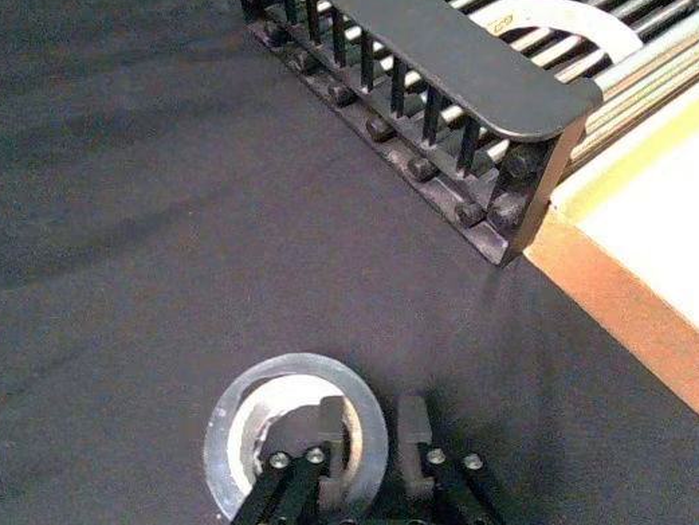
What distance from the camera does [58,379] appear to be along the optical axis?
21.0 centimetres

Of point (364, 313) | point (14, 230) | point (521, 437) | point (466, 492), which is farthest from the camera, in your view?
point (14, 230)

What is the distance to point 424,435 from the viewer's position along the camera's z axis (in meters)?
0.16

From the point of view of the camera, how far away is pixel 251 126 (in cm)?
27.8

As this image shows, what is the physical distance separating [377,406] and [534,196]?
91 millimetres

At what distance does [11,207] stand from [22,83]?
94 millimetres

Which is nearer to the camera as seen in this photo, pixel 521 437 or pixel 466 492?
pixel 466 492

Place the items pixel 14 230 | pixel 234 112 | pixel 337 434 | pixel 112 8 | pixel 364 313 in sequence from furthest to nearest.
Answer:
1. pixel 112 8
2. pixel 234 112
3. pixel 14 230
4. pixel 364 313
5. pixel 337 434

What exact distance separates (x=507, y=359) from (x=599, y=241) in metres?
0.06

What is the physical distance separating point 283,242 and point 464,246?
0.265ft

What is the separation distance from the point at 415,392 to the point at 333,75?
172 mm

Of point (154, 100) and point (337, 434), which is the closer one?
point (337, 434)

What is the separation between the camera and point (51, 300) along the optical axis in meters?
0.23

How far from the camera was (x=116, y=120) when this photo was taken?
0.28 m

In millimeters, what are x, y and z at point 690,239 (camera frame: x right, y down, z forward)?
(149, -10, 227)

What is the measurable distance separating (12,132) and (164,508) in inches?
8.68

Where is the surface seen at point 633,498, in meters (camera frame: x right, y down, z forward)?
(0.096, 0.080, 0.178)

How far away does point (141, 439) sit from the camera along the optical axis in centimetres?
19.7

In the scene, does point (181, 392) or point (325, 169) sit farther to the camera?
point (325, 169)

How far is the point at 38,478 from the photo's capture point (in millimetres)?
191

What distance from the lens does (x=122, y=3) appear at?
0.34 m

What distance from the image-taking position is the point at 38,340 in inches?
8.66

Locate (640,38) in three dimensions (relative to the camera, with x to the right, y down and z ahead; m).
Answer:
(0.162, -0.125, 0.288)
